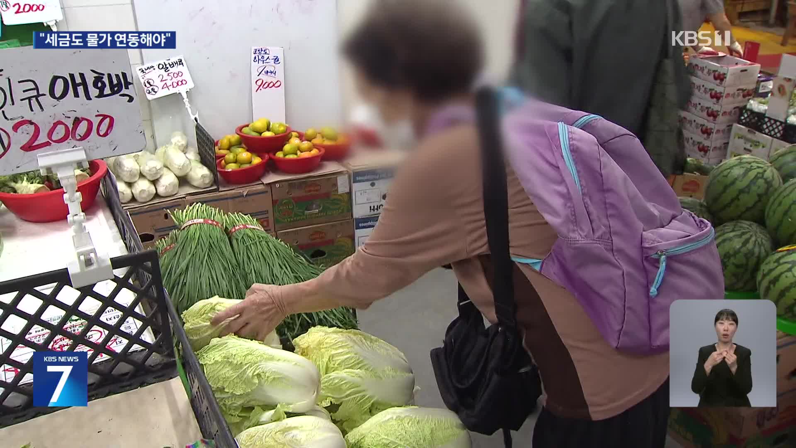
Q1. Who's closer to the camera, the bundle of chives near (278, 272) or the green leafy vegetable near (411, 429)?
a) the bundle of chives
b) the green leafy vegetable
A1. b)

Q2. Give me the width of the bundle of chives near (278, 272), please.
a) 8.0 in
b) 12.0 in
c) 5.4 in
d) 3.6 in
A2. c)

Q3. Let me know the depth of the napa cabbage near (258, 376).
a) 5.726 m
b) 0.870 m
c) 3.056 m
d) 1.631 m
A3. d)

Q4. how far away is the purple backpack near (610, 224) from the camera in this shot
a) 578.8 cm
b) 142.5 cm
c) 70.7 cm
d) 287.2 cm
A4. b)

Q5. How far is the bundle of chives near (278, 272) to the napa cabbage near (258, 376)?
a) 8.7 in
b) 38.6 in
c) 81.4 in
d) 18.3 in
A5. d)

